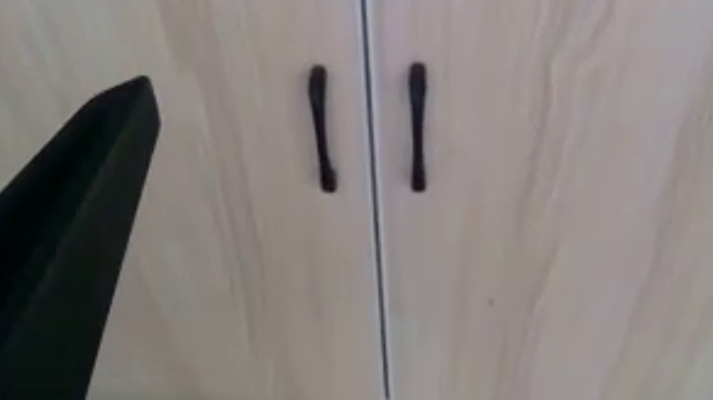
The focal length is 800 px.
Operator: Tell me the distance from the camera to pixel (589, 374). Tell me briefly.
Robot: The camera sees pixel (589, 374) at a depth of 91.2 cm.
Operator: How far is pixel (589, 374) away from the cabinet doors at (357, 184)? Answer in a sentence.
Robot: The cabinet doors at (357, 184) lie at a distance from pixel (589, 374) of about 39.5 cm.
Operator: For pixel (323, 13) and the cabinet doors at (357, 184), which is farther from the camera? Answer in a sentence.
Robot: Comparing the cabinet doors at (357, 184) and pixel (323, 13), the more distant object is the cabinet doors at (357, 184).
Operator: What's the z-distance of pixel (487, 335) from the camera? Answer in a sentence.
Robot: The estimated depth of pixel (487, 335) from the camera is 87.5 cm.
